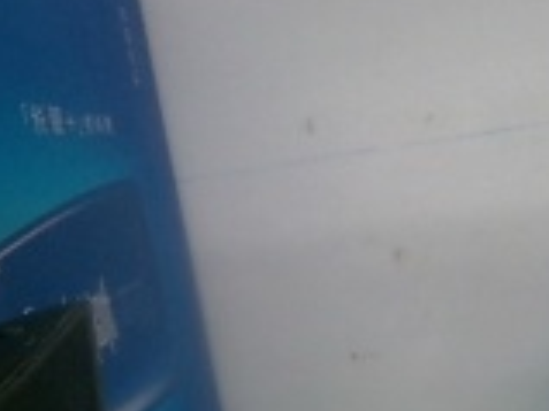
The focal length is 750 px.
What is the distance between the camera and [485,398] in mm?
268

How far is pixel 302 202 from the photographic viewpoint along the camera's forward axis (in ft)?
0.896

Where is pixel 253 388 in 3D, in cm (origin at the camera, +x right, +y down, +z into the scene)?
(-0.7, 7.0, 28.2)

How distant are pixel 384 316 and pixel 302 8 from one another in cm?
11.2

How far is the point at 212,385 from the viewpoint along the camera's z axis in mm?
275

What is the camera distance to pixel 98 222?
202 mm

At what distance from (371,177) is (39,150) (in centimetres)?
12.7

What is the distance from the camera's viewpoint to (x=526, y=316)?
263 mm

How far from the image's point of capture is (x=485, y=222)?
0.263 meters

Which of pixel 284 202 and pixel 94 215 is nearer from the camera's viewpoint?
pixel 94 215

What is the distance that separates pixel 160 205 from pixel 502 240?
0.393ft

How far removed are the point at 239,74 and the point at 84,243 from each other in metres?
0.105

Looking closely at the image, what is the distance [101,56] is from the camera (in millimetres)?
227

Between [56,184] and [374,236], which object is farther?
[374,236]

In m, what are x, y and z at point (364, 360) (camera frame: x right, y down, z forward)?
(0.034, 0.058, 0.274)

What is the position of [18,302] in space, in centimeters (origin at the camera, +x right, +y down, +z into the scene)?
(-5.0, 2.0, 15.4)

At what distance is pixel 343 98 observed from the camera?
268mm

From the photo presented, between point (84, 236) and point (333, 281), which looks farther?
point (333, 281)

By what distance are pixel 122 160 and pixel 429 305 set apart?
0.119 m

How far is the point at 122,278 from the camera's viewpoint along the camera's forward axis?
0.690 ft
